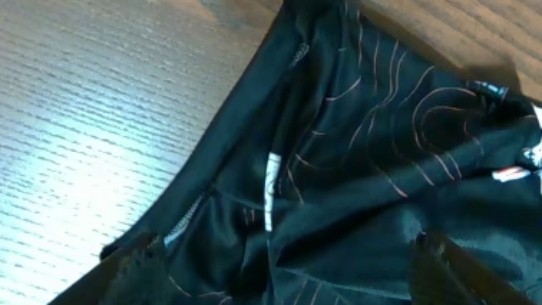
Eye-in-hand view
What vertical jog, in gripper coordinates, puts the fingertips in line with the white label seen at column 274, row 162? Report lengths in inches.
Down by 2.4in
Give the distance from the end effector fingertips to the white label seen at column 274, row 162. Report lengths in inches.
Approximately 5.3in
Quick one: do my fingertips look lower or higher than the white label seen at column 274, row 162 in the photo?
Lower
